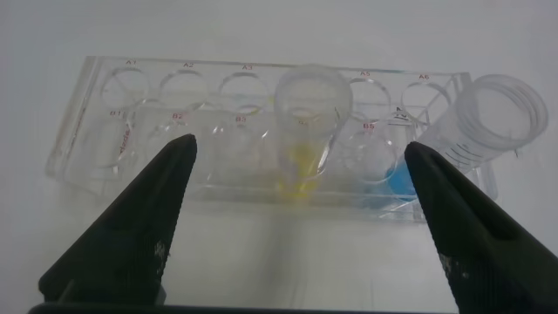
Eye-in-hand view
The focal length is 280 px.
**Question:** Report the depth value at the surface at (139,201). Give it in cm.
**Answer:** The camera is 7.8 centimetres from the surface at (139,201).

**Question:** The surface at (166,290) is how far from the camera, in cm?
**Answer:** It's 19.2 centimetres away.

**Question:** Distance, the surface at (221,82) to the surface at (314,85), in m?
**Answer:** That's roughly 0.157 metres.

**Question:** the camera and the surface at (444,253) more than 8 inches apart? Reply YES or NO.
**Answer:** NO

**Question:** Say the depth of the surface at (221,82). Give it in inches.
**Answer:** 10.1 inches.

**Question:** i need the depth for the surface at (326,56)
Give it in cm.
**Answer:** It's about 27.0 centimetres away.

